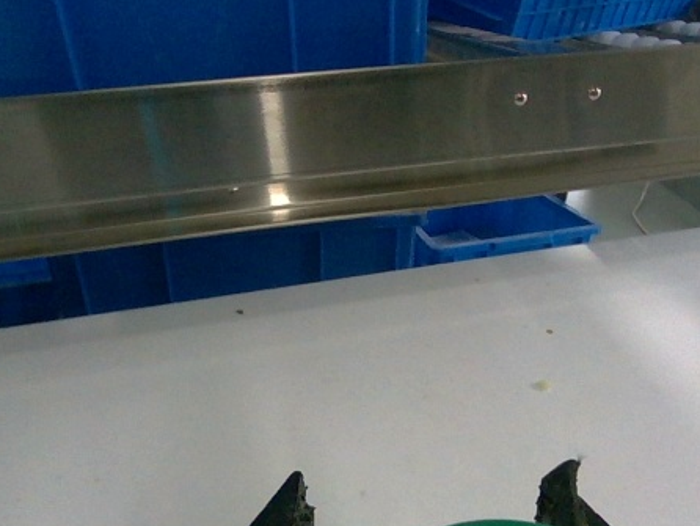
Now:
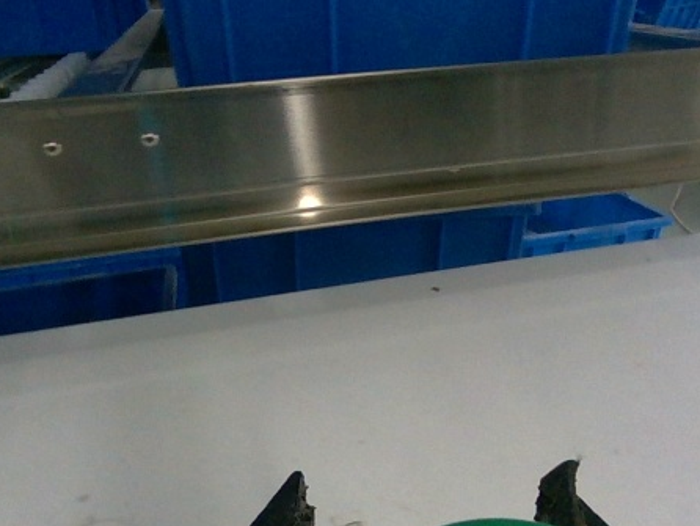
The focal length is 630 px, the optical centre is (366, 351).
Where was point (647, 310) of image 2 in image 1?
[458, 331]
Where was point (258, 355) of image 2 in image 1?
[29, 379]
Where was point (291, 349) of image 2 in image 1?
[65, 373]
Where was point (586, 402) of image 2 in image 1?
[352, 433]
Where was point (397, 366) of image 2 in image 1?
[168, 392]
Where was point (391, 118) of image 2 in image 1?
[129, 136]
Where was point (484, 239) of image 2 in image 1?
[369, 250]
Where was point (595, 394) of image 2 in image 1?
[366, 424]
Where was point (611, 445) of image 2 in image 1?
[360, 480]
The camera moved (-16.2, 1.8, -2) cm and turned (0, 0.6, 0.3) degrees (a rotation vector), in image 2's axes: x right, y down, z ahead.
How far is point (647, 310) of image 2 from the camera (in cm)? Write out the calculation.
In image 1: (458, 331)
Lens distortion: small
With the camera's turn undone = (458, 331) rotated by (0, -0.6, -0.3) degrees = (451, 331)
Shift in x = 451 - 647 = -196 px
Pixels from centre = 451 - 366 = 85 px
Depth = (focal length × move right - pixels from centre × move ahead) / shift = (630 × (-16.2) - 85 × (-2)) / (-196) = (-10206 - (-170)) / (-196) = -10036 / (-196) = 51.2 cm
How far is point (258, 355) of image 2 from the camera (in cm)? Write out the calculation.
In image 1: (29, 379)
Lens distortion: small
With the camera's turn undone = (29, 379) rotated by (0, -0.6, -0.3) degrees = (21, 381)
Shift in x = 21 - 258 = -237 px
Pixels from centre = 21 - 366 = -345 px
Depth = (focal length × move right - pixels from centre × move ahead) / shift = (630 × (-16.2) - (-345) × (-2)) / (-237) = (-10206 - 690) / (-237) = -10896 / (-237) = 46.0 cm
